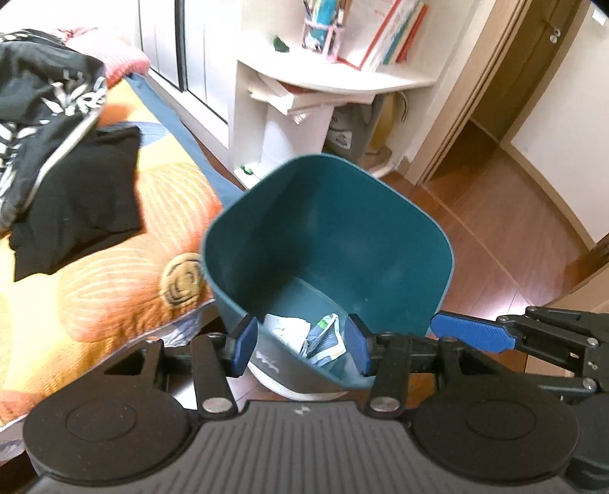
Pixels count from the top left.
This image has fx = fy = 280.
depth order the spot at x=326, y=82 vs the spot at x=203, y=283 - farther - the spot at x=326, y=82
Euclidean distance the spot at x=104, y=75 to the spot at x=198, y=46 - 60 cm
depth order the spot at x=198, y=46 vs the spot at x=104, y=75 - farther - the spot at x=198, y=46
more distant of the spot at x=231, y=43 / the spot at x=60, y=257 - the spot at x=231, y=43
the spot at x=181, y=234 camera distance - 31 cm
